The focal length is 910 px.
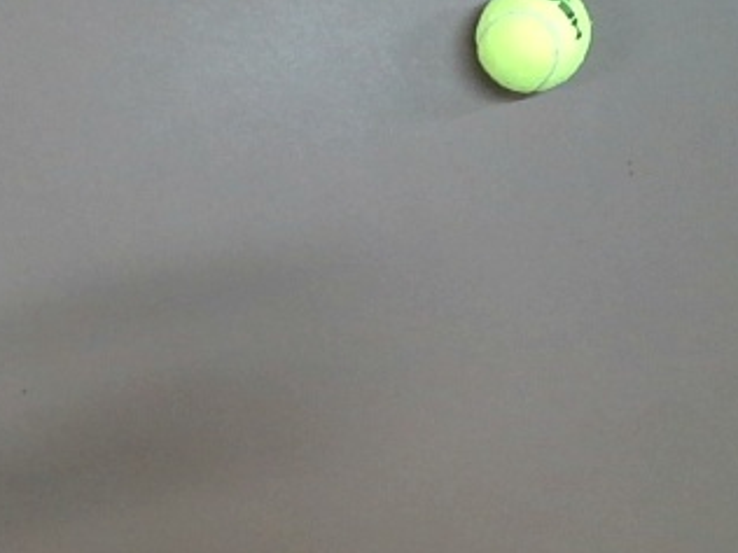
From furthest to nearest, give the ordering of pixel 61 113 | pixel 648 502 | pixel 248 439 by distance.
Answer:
pixel 648 502 → pixel 248 439 → pixel 61 113

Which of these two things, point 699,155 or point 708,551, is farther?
point 708,551

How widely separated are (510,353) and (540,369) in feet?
0.080

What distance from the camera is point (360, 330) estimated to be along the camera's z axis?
0.620m

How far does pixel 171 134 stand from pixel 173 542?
285 mm

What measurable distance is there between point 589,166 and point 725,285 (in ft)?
0.413

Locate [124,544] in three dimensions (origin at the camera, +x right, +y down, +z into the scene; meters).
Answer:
(-0.173, 0.191, 0.618)

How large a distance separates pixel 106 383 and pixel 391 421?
7.80 inches

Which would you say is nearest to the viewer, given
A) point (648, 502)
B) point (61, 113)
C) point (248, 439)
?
point (61, 113)

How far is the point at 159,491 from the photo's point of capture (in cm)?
61.6

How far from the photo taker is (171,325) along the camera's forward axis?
60.1 cm

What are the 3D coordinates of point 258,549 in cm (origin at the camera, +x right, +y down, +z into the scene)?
(-7.9, 19.4, 63.3)

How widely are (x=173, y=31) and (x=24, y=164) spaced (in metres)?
0.131

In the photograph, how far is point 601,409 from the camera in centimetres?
65.2

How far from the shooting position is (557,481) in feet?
2.152

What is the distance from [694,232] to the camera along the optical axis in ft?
2.107

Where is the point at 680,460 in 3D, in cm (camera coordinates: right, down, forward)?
(21.5, 13.0, 66.6)

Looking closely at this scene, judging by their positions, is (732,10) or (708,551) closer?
(732,10)

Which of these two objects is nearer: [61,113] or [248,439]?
[61,113]

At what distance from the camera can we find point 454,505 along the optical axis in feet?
2.125

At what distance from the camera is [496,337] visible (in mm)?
634

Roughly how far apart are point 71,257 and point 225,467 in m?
0.180

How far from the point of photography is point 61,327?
590mm
